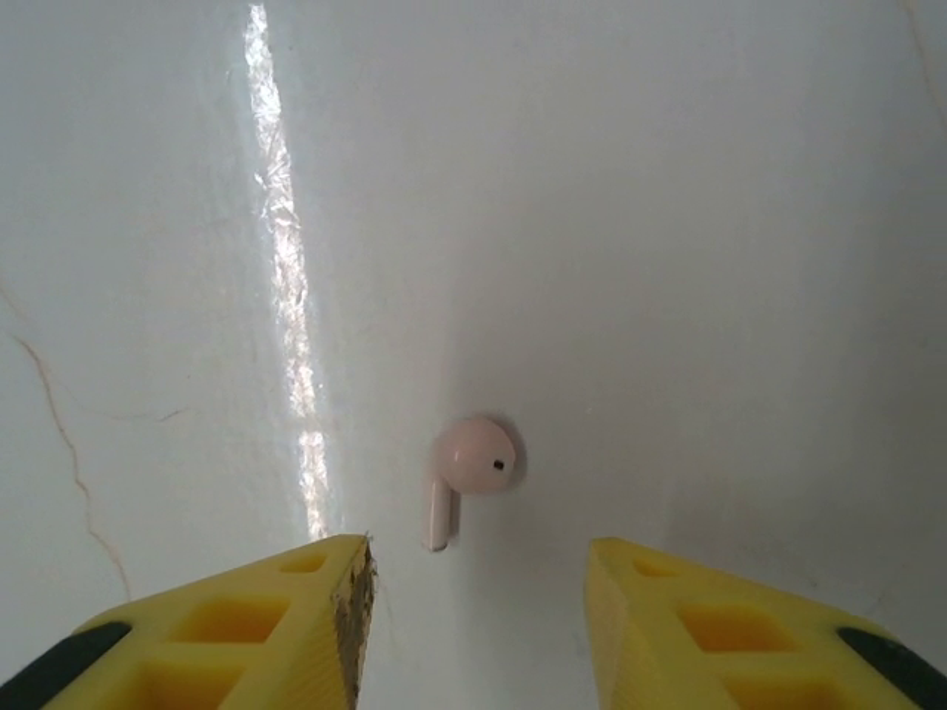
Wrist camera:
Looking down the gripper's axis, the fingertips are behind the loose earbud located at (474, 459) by 29mm.
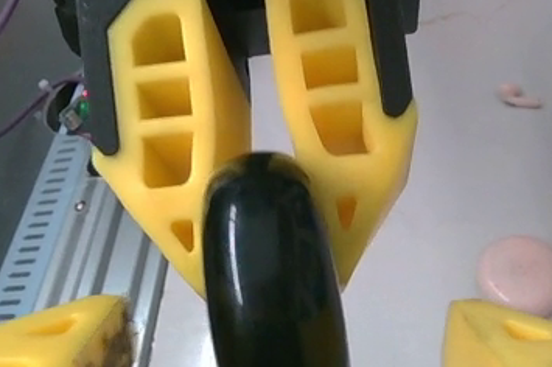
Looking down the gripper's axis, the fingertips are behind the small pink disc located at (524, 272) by 195mm.
